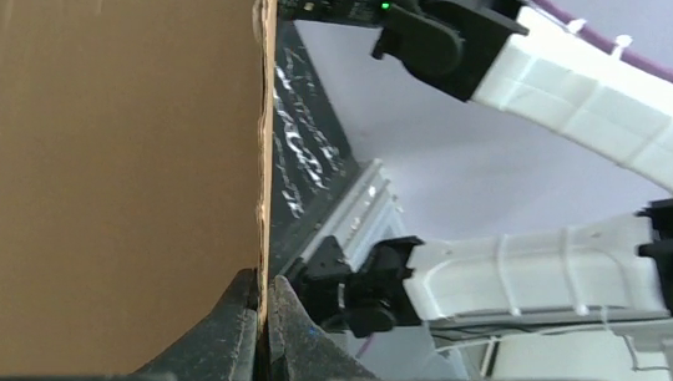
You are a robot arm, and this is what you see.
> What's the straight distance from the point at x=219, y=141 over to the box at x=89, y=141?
7.6 centimeters
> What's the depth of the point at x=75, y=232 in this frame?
19.9 centimeters
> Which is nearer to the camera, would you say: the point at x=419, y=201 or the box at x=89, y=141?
the box at x=89, y=141
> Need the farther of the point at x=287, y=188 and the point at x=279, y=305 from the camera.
the point at x=287, y=188
